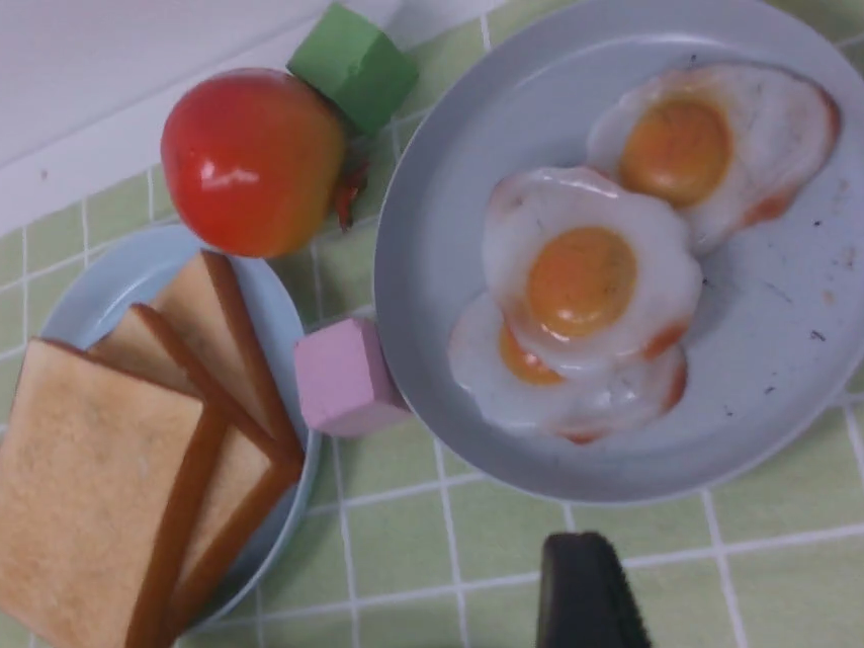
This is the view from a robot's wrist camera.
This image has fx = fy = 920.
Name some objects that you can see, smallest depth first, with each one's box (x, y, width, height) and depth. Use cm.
- fried egg: [588, 63, 253, 193], 31.6 cm
- fried egg: [483, 167, 219, 208], 31.9 cm
- fried egg: [448, 294, 239, 149], 34.3 cm
- pink cube: [294, 318, 116, 119], 34.8 cm
- red apple: [161, 69, 195, 188], 35.2 cm
- bread slice: [89, 304, 211, 335], 36.3 cm
- green cube: [287, 3, 131, 132], 37.9 cm
- bread slice: [152, 250, 151, 211], 41.5 cm
- light blue plate: [40, 226, 280, 399], 45.2 cm

